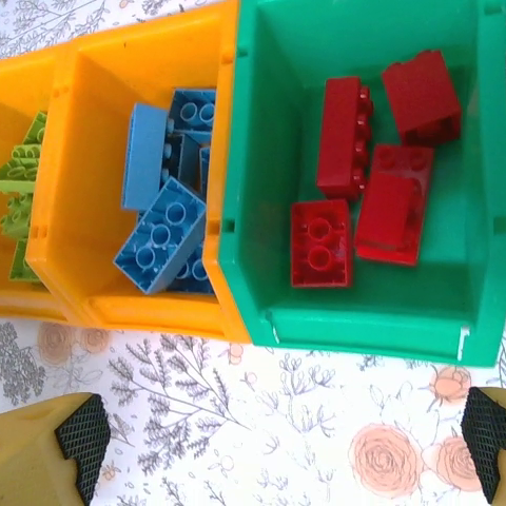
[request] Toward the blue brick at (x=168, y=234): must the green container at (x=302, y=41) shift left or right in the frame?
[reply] left
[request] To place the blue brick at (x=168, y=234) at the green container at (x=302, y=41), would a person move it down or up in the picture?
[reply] up
